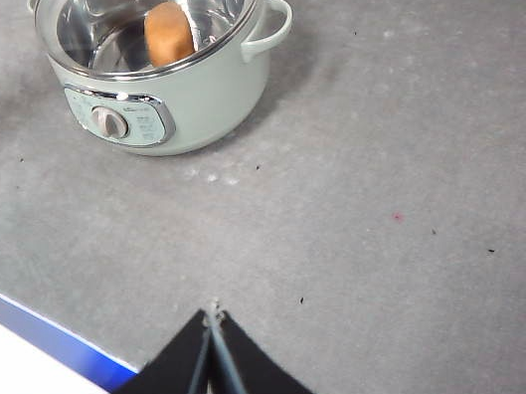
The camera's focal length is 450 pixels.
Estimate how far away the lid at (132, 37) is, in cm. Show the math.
Actual span ≈ 19.4 cm
Edge pixels: (41, 37), (231, 37)
Span in the image = 231 - 41 = 190 px
Depth = focal length × actual span / span in the image = 450 × 19.4 / 190 = 45.9 cm
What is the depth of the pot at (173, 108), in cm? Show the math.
Actual span ≈ 22.5 cm
Edge pixels: (57, 75), (267, 75)
Span in the image = 267 - 57 = 210 px
Depth = focal length × actual span / span in the image = 450 × 22.5 / 210 = 48.2 cm
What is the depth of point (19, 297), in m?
0.479
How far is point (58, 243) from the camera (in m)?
0.504
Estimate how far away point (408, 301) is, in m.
0.418
